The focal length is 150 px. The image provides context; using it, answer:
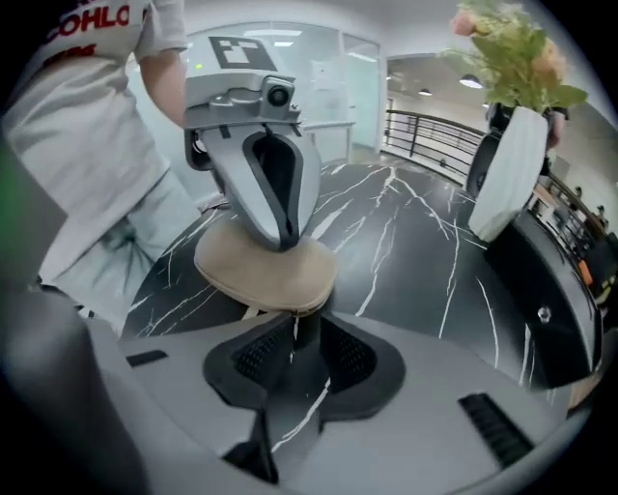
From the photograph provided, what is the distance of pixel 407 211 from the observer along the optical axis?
0.215m

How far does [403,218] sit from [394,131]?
387.1cm

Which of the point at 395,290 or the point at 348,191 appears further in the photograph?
the point at 348,191

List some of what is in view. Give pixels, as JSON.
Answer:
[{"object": "tan glasses case", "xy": [266, 272]}]

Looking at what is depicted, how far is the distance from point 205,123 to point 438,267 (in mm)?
269

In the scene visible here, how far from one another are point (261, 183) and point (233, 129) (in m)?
0.056

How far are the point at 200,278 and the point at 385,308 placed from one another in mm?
222

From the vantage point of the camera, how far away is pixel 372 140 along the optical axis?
257.3 centimetres

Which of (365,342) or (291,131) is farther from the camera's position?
(291,131)

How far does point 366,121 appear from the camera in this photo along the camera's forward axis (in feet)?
7.479

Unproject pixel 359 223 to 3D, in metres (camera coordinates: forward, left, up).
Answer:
(0.205, -0.075, 0.028)

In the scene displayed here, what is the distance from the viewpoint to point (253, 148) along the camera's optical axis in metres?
0.097

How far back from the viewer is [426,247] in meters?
0.163

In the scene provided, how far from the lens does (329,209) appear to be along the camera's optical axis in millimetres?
236

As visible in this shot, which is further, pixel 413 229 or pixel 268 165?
pixel 413 229

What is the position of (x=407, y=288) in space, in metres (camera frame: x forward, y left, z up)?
(0.131, -0.104, -0.048)

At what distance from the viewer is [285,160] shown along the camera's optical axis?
0.112m

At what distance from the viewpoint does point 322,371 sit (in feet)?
0.307
